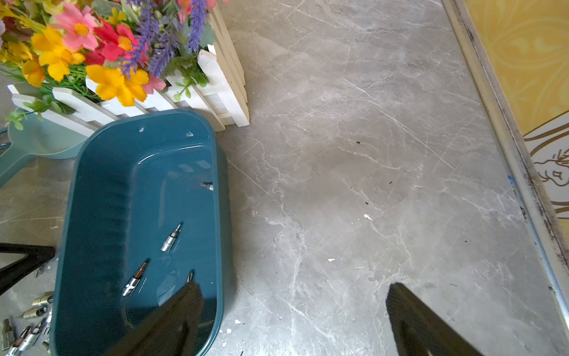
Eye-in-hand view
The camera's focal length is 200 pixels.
Measured sideways from the fingers, the position of the light blue dustpan is 36 cm to the left.
The horizontal and vertical correction to target the white picket fence is 9 cm to the left and 6 cm up.
From the fingertips, the distance to the dark teal storage box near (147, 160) comes to 29 cm.
The forward distance from the fingertips along the tool axis to the light blue dustpan is 23 cm.
